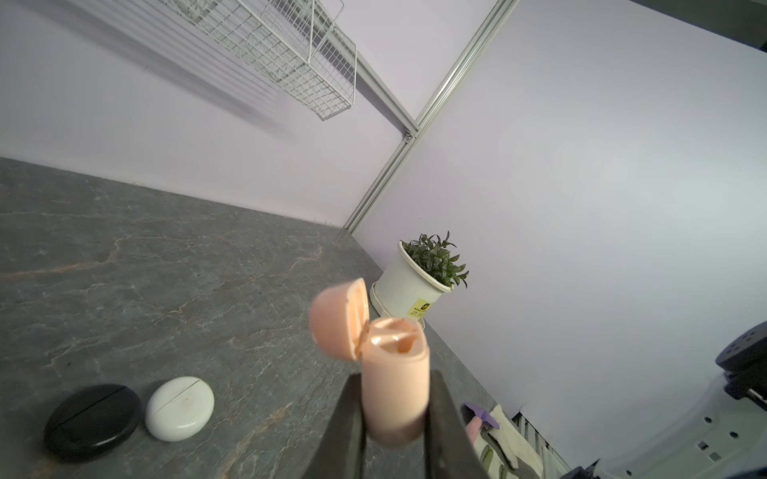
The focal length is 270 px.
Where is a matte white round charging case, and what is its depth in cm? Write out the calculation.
Pixel: (179, 406)
Edge pixels: (158, 388), (200, 429)
Size in pixels = sqrt((200 - 158)^2 + (429 - 388)^2) = 59 px
Real size: about 4.9 cm
Depth = focal length * real size / size in pixels = 270 * 4.9 / 59 = 22.4 cm
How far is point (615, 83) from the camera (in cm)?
67.2
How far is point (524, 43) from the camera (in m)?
0.773
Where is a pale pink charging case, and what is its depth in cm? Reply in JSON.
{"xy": [387, 341], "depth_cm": 7.8}
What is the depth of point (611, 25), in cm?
68.5
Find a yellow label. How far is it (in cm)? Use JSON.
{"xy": [419, 308], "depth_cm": 61.7}
